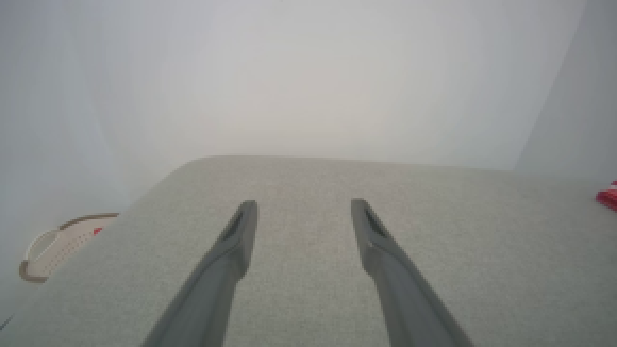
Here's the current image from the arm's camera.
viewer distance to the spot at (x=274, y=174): 46.5 cm
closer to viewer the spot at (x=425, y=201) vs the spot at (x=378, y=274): The spot at (x=378, y=274)
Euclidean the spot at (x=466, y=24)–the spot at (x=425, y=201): 52.6 cm
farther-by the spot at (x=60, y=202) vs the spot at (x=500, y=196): 27.3 cm
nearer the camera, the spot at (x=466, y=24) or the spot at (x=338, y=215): The spot at (x=338, y=215)
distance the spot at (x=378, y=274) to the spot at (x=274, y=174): 40.1 cm
